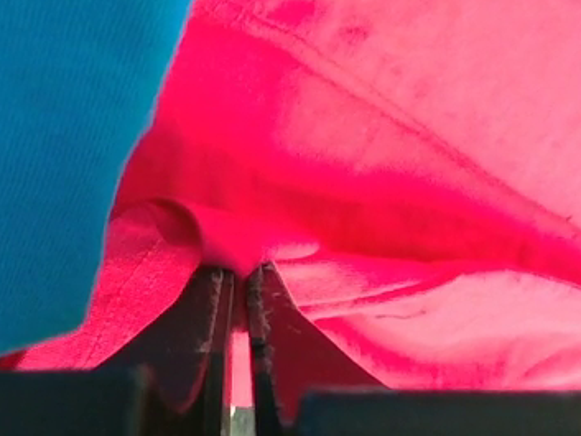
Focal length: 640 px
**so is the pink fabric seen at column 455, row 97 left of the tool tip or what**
no

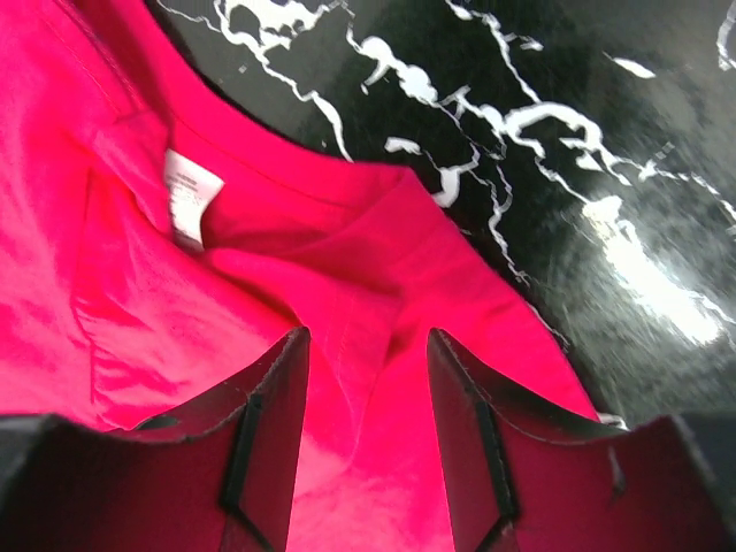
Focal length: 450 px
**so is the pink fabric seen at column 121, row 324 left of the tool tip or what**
yes

